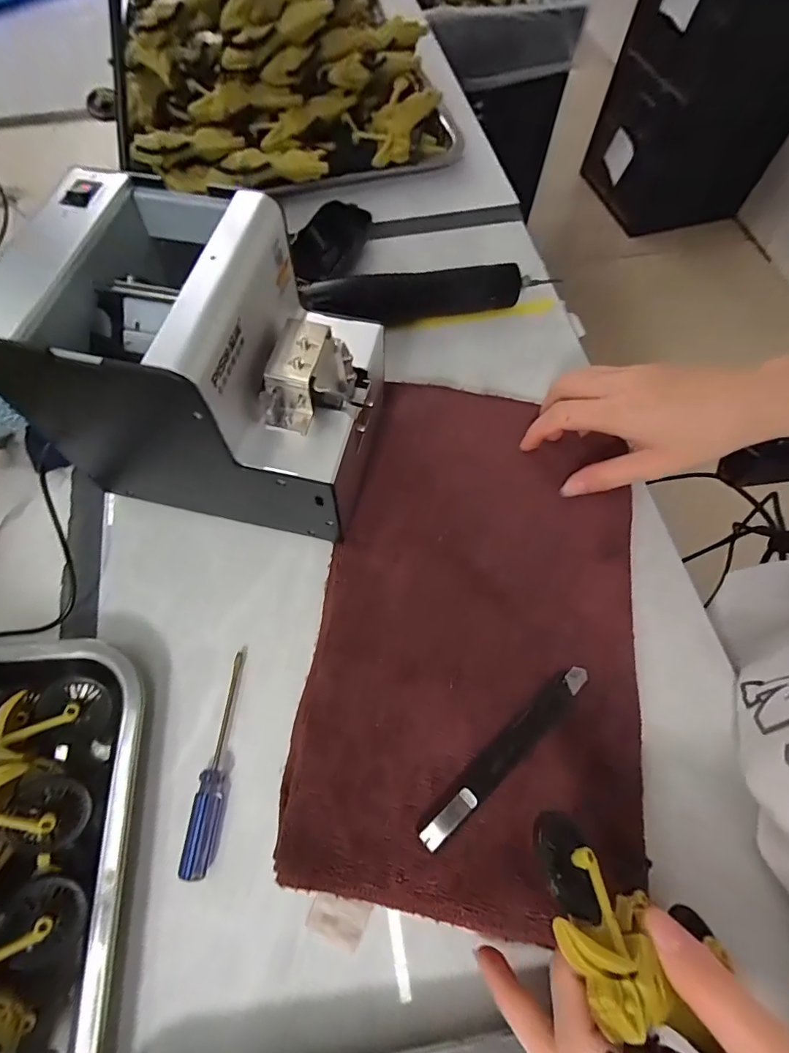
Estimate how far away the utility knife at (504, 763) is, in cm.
25.3
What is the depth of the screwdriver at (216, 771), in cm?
26.3
